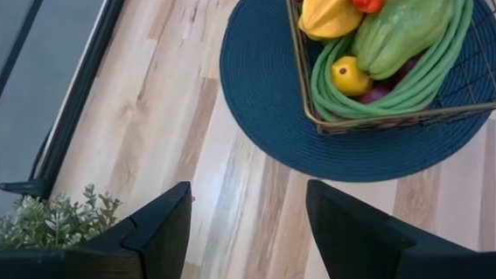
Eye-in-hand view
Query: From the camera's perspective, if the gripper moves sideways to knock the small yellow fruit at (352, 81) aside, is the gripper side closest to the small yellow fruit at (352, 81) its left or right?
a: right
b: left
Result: a: right
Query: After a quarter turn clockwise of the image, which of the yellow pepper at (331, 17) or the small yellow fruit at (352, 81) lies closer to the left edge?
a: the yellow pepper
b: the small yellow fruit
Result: b: the small yellow fruit
